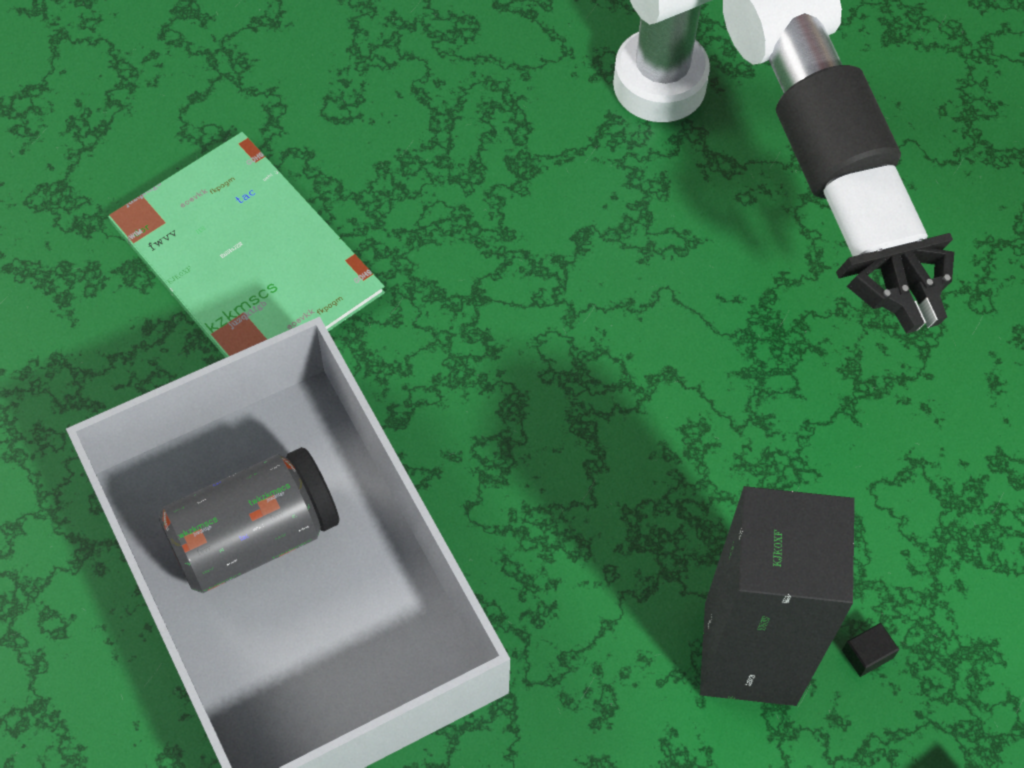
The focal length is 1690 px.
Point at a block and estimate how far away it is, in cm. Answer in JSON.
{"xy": [870, 649], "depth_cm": 119.9}
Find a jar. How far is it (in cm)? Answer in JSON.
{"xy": [248, 519], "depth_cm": 118.8}
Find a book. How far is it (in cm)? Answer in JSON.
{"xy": [244, 249], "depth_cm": 136.1}
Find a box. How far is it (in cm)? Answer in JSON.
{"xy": [777, 594], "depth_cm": 102.0}
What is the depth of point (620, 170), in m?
1.42
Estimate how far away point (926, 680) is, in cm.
121.2
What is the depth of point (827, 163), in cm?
120.3
